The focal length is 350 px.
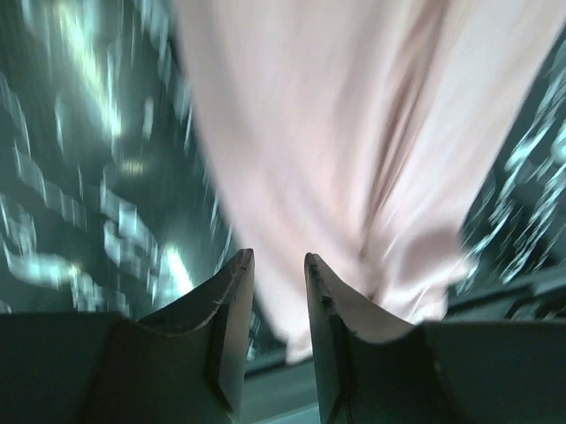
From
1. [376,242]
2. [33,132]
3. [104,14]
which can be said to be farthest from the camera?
[376,242]

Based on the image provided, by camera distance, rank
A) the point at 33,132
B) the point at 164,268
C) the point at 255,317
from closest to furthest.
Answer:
the point at 33,132, the point at 164,268, the point at 255,317

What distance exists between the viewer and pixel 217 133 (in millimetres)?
173

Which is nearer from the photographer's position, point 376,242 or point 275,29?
point 275,29

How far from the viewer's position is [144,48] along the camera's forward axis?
15.3 cm

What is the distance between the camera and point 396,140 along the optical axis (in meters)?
0.20

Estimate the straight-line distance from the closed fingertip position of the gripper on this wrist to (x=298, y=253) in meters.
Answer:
0.10

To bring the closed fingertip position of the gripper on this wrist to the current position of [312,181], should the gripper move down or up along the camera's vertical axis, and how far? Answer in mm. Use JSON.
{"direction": "up", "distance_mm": 40}

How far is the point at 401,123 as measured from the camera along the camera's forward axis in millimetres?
194

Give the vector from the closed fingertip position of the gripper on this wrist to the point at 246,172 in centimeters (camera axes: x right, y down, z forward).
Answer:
(-1.9, -4.3, 4.3)

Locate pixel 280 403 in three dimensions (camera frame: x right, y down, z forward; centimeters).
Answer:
(-0.4, 22.9, 41.7)

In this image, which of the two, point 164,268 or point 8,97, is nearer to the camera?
point 8,97

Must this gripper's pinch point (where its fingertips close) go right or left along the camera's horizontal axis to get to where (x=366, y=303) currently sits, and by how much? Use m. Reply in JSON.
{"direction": "right", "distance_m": 0.024}

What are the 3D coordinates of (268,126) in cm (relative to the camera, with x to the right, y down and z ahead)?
(-0.8, -4.6, 17.7)

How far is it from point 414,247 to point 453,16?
6.50 inches

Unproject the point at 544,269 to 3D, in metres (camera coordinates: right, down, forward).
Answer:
(0.302, 0.063, 0.395)

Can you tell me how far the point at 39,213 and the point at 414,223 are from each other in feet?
0.80

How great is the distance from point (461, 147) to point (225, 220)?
15.7cm

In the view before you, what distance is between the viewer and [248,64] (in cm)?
15.6

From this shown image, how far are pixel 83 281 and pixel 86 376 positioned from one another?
0.23 meters

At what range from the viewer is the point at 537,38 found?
185 mm

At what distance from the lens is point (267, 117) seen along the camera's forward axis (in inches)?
6.85

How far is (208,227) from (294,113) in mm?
95

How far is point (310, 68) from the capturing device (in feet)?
0.54

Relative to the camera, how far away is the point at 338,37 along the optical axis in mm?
160

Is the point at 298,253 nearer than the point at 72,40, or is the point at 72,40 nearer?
the point at 72,40

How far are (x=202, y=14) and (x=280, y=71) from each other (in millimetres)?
41
